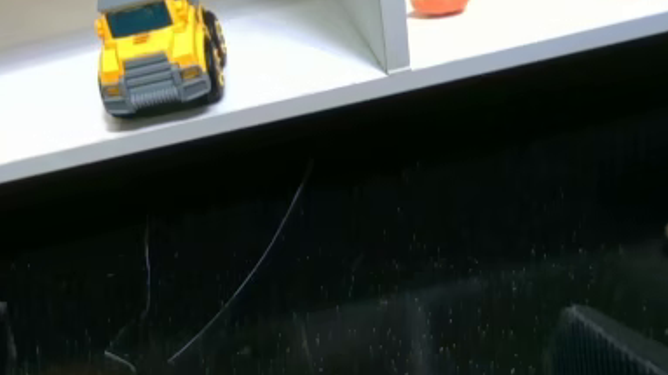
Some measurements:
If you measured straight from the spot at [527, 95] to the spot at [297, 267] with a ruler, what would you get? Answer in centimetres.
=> 23.7 centimetres
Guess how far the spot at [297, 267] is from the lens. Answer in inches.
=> 12.9 inches
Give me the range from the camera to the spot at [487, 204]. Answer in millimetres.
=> 354 millimetres
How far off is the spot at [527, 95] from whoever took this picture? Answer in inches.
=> 17.7 inches
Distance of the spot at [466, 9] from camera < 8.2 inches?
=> no
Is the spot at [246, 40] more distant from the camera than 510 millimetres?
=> no
